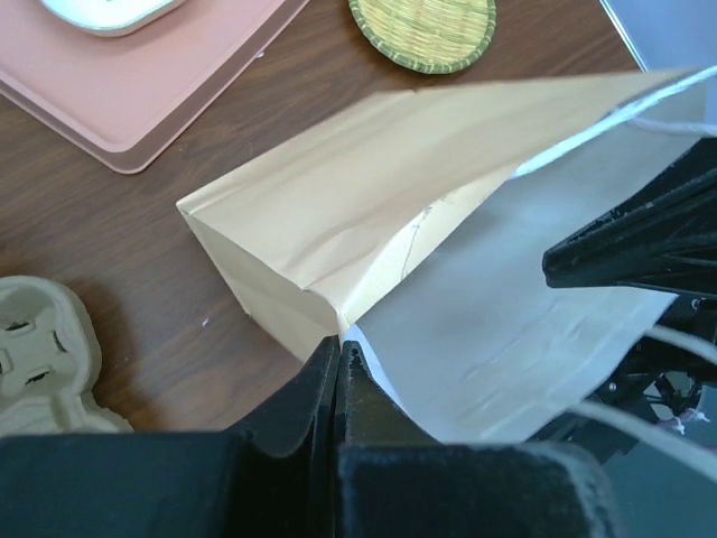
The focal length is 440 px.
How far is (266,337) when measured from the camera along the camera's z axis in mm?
422

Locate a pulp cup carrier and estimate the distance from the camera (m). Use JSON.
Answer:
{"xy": [39, 359], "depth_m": 0.351}

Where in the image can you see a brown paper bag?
(370,179)

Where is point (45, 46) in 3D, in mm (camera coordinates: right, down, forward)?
(-287, -203, 388)

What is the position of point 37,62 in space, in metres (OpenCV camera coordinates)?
(-0.292, -0.187, 0.385)

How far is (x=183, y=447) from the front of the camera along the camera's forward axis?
33 millimetres

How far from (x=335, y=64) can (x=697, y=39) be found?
0.495 metres

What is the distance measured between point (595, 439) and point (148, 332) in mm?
491

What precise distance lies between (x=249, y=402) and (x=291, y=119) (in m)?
0.288

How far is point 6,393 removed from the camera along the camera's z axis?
0.340m

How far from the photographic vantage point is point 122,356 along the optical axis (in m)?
0.388

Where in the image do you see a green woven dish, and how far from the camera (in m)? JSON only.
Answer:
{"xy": [424, 28], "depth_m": 0.497}

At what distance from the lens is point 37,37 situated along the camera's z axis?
0.387 m

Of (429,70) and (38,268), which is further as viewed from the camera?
(429,70)

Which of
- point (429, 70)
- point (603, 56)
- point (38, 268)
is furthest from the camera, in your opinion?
point (603, 56)

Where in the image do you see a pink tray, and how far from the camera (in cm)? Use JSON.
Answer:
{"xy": [168, 101], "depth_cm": 40.8}

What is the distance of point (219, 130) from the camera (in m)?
0.433

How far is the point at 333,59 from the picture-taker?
0.474m

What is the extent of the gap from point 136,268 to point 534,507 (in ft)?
1.416

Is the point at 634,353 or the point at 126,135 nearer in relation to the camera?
the point at 126,135

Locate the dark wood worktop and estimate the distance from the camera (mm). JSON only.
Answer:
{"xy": [134, 248], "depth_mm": 401}

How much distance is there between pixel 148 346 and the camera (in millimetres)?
394
